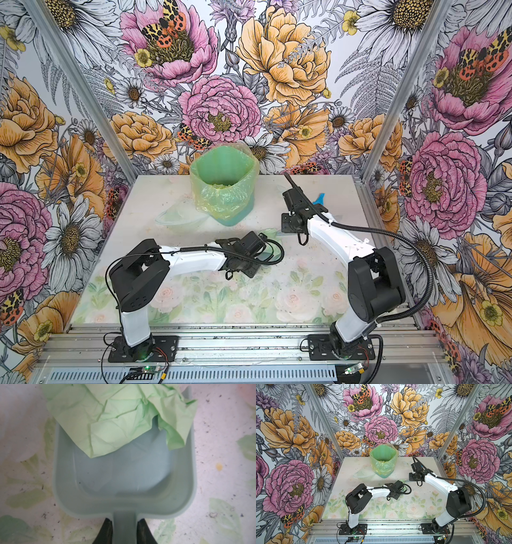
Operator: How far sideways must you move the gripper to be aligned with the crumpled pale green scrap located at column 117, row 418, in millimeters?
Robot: About 5 millimetres left.
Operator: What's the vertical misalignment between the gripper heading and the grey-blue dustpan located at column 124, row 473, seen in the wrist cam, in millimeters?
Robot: A correction of 32 millimetres up.
